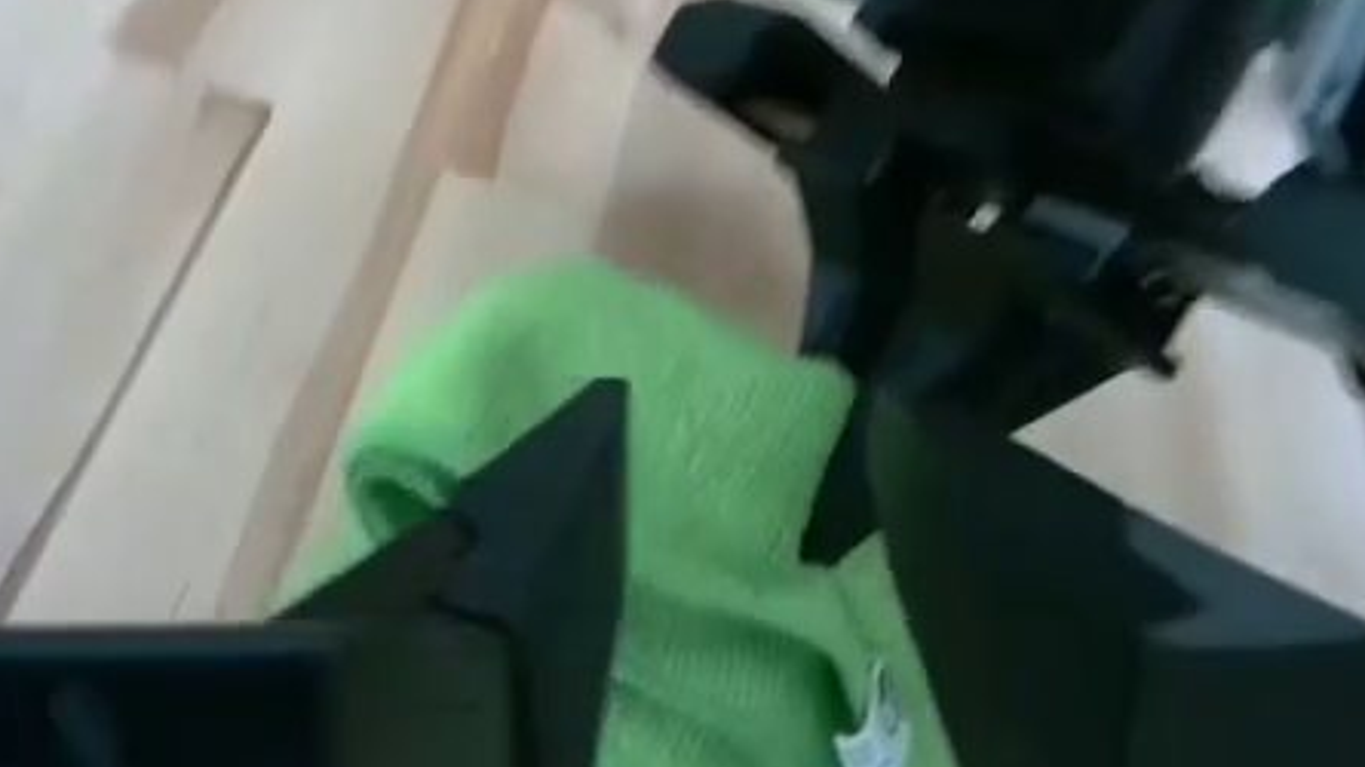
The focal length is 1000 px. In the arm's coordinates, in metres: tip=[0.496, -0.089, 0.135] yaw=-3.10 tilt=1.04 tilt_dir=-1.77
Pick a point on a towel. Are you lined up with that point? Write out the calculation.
Towel: at (762, 639)
Where the gripper would land if it went straight down: (493, 681)
Offset right in the picture ≈ 0.042 m
Offset up in the picture ≈ 0.002 m
Picture right, in the arm's axes = (cos(yaw), sin(yaw)) = (cos(-3.10), sin(-3.10)) = (-0.999, -0.042)
Picture up, in the arm's axes = (-sin(yaw), cos(yaw)) = (0.042, -0.999)
Move = offset right × picture right + offset up × picture up = 0.042 × (-0.999, -0.042) + 0.002 × (0.042, -0.999) = (-0.042, -0.004) m
Goal = tip + move = (0.496, -0.089) + (-0.042, -0.004) = (0.454, -0.093) m
Length of the move = √((-0.042)² + (-0.004)²) = 0.042 m
Lined up (within 0.02 m)? 0.042 ≥ 0.02, so no
